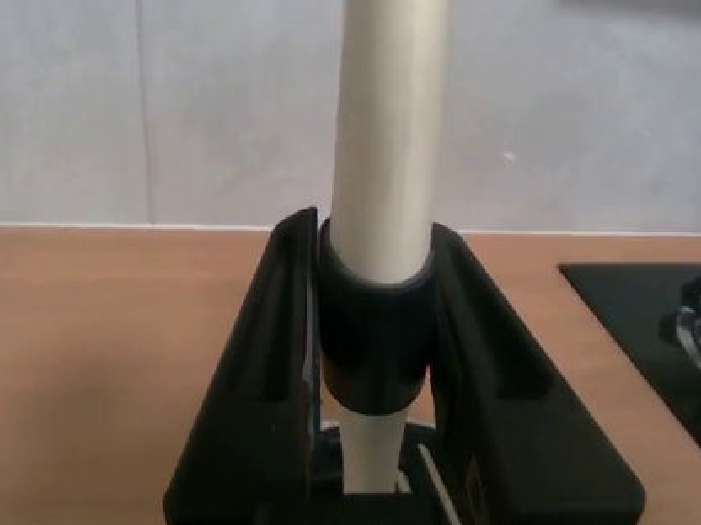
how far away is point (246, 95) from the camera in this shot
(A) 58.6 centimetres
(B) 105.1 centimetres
A
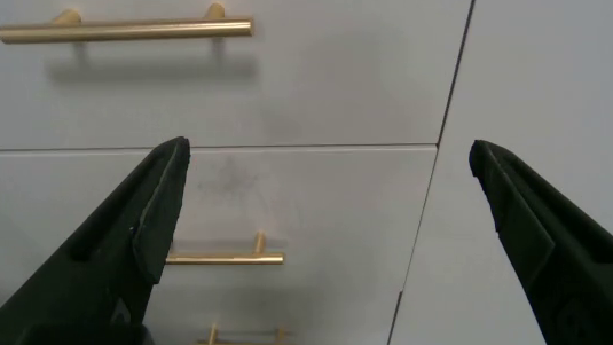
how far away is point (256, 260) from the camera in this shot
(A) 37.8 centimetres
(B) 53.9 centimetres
A
